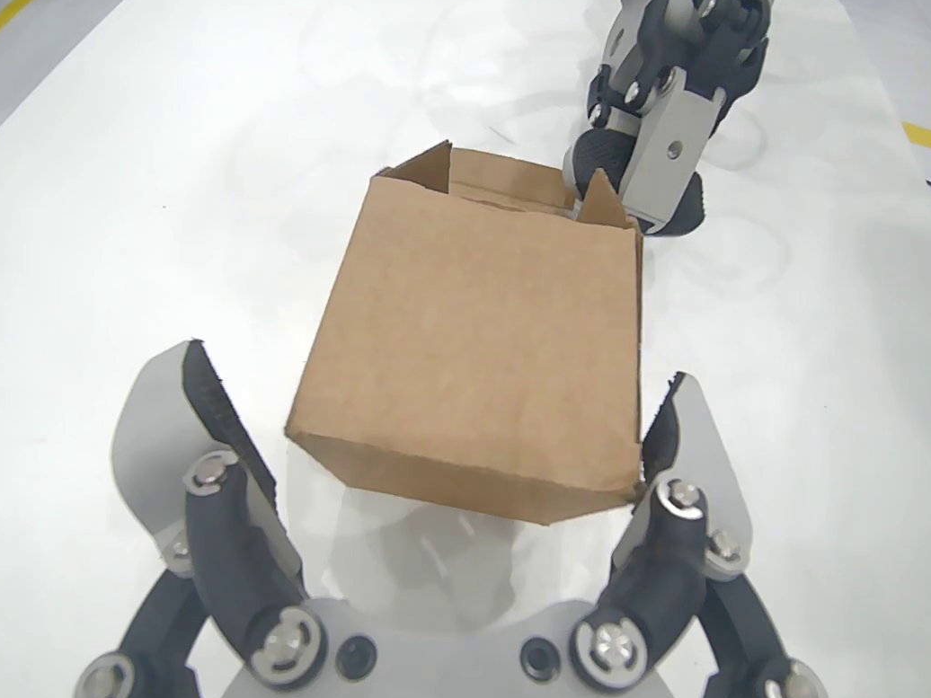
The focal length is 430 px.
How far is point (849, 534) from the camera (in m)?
0.175
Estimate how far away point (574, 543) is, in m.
0.165
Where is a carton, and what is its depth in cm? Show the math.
Pixel: (479, 340)
Edges: (328, 301), (640, 362)
Size in pixels = √((640 − 328)² + (362 − 301)²) = 318 px
Physical size ≈ 8.3 cm
Depth = focal length × physical size ÷ size in pixels = 430 × 8.3 ÷ 318 = 11.2 cm
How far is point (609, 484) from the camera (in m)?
0.096
